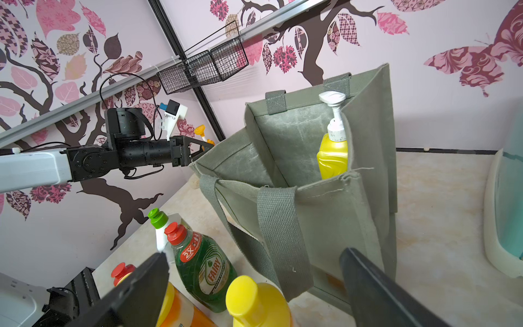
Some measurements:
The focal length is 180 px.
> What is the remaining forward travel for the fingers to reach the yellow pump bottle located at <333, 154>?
19.2 centimetres.
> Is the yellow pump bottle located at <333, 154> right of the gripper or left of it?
Right.
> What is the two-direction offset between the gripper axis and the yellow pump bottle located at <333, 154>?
11.9 centimetres to the right; 3.5 centimetres down.
